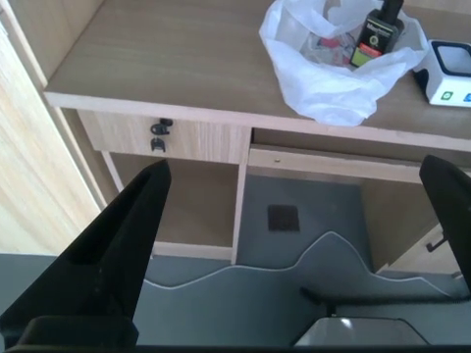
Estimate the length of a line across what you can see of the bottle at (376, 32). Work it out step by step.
Physical size ≈ 6.0 cm
Endpoints: (364, 27), (395, 40)
Size in pixels = √((395 − 364)² + (40 − 27)²) = 34 px
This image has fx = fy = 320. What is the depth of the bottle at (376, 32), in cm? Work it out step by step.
Distance from the camera = focal length × physical size ÷ size in pixels = 320 × 6.0 ÷ 34 = 56.5 cm
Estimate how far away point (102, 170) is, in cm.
69.4
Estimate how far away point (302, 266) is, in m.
1.116
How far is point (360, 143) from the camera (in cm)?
59.9
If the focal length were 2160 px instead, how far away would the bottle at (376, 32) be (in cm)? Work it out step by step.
Distance from the camera = focal length × physical size ÷ size in pixels = 2160 × 6.0 ÷ 34 = 381.2 cm
